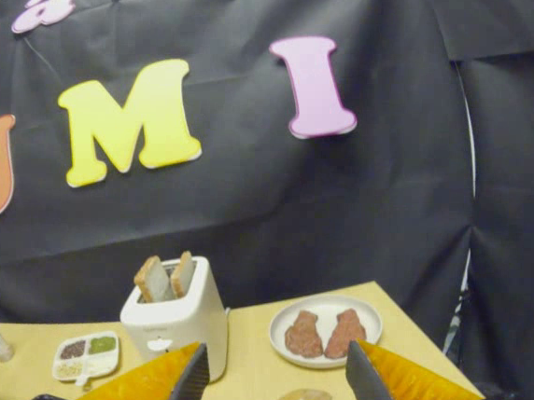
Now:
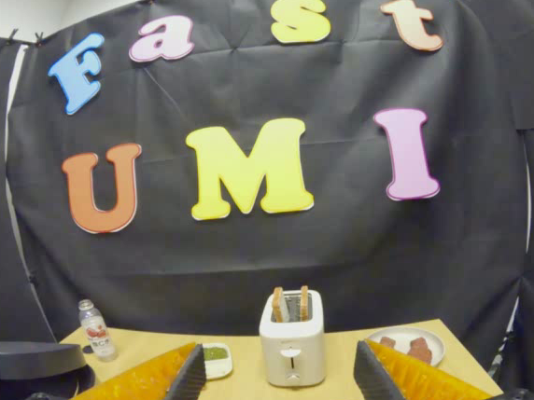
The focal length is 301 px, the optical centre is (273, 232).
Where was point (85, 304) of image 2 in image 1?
out of view
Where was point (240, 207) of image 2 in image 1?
[117, 165]
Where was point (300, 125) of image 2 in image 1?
[182, 65]
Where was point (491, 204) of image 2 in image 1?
[425, 142]
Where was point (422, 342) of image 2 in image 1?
[352, 316]
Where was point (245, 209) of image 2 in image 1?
[123, 167]
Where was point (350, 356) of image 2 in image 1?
[262, 342]
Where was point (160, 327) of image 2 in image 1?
[55, 317]
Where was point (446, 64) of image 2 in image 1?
out of view
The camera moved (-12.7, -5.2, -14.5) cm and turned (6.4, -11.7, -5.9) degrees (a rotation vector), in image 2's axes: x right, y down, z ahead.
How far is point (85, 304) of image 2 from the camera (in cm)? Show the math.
In image 1: out of view, so can't triangulate
Estimated depth ≈ 62.0 cm
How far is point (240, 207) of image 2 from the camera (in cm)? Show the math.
In image 1: (117, 165)
Lens distortion: too large to triangulate
Estimated depth ≈ 86.5 cm
